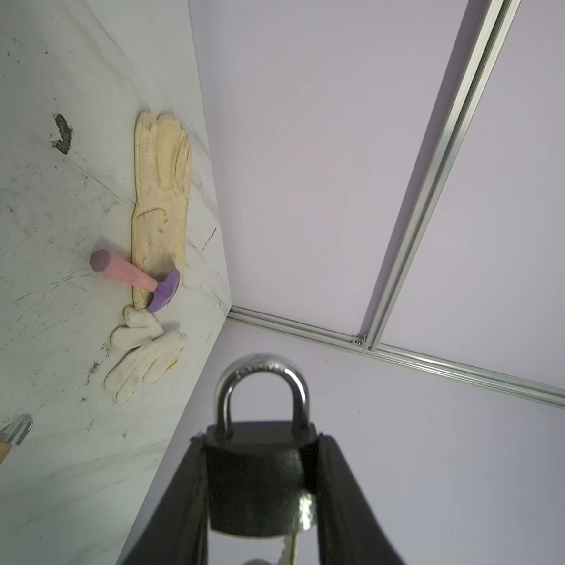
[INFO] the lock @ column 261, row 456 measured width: 3.2 centimetres
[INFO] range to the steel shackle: 9.8 centimetres
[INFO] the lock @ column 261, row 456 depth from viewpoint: 9.0 centimetres
